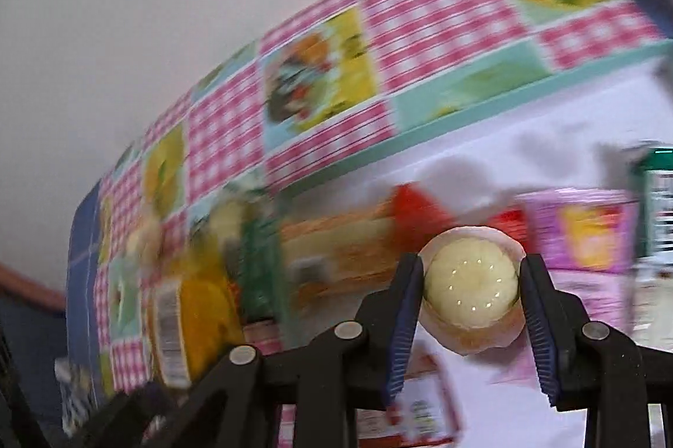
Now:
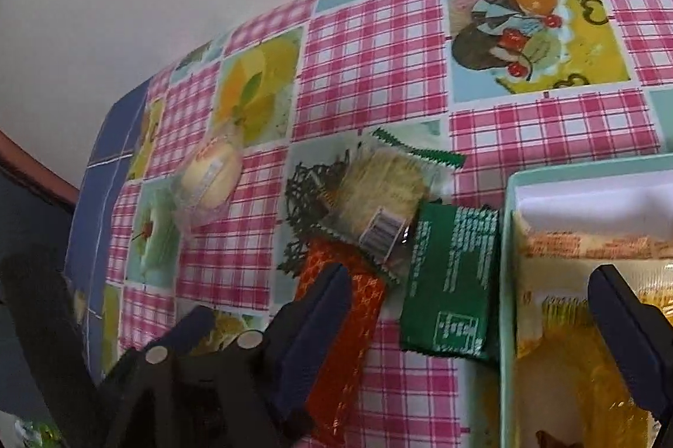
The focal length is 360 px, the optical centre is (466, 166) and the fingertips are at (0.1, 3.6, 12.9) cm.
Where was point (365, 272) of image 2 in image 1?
[227, 280]
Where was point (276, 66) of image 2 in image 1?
[173, 153]
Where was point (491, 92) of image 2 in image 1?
[287, 136]
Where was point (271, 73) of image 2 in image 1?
[171, 159]
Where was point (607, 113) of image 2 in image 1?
[360, 126]
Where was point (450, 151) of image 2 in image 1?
[266, 186]
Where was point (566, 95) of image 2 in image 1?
[333, 122]
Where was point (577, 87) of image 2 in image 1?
[340, 113]
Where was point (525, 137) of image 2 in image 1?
[307, 162]
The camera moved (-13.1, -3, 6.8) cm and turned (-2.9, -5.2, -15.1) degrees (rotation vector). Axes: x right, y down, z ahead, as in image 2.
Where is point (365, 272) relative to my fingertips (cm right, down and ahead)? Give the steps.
Same point in image 1: (227, 280)
Lens distortion: too large to triangulate
Depth ≈ 18.9 cm
Right of the camera ≈ -5.6 cm
Down from the camera ≈ 5.9 cm
Offset = (right, down, depth) - fingertips = (-5.6, 5.9, 18.9) - (0.1, 3.6, 12.9) = (-5.7, 2.3, 6.0) cm
Between the fingers? no
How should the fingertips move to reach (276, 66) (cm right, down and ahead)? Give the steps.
Same point in image 1: (173, 153)
Lens distortion: too large to triangulate
Depth ≈ 28.5 cm
Right of the camera ≈ -17.2 cm
Down from the camera ≈ -9.1 cm
Offset = (right, down, depth) - fingertips = (-17.2, -9.1, 28.5) - (0.1, 3.6, 12.9) = (-17.3, -12.7, 15.6) cm
Between the fingers? no
